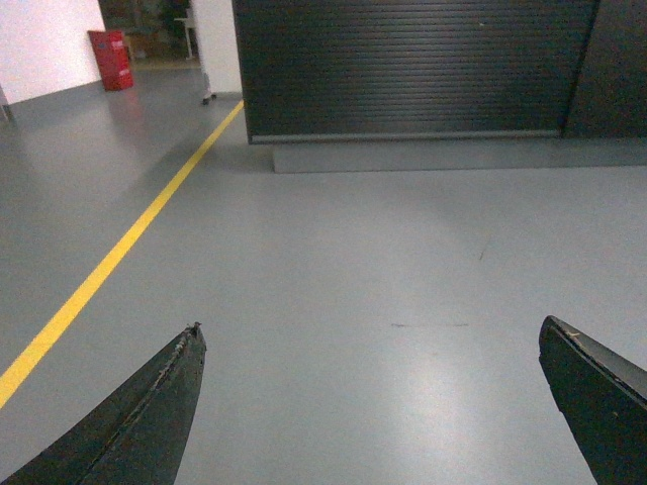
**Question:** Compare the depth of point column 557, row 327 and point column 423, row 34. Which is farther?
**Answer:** point column 423, row 34

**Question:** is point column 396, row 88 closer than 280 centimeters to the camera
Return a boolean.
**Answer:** true

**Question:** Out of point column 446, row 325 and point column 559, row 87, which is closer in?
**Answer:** point column 446, row 325

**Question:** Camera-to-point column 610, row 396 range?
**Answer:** 7.6 centimeters

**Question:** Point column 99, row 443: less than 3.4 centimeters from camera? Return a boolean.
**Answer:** false

